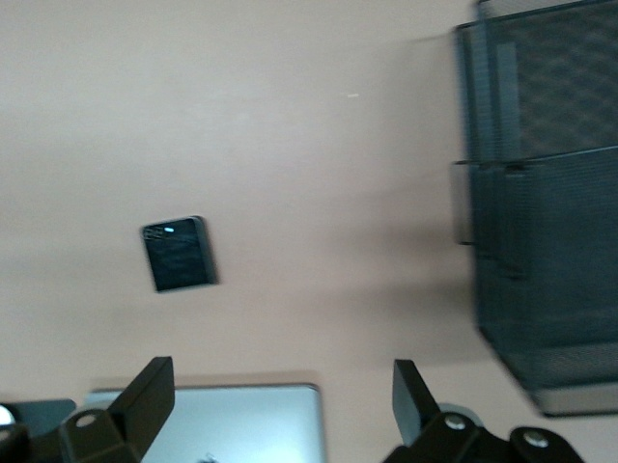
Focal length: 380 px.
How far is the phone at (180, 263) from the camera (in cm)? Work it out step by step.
Actual size ~ 8.1 cm
Edge pixels: (171, 220), (186, 287)
Size in pixels = sqrt((186 - 171)**2 + (287 - 220)**2) = 69 px
Depth = focal length * actual size / size in pixels = 380 * 8.1 / 69 = 44.6 cm
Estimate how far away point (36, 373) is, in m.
0.488
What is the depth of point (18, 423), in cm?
50.2
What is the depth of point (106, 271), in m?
0.455
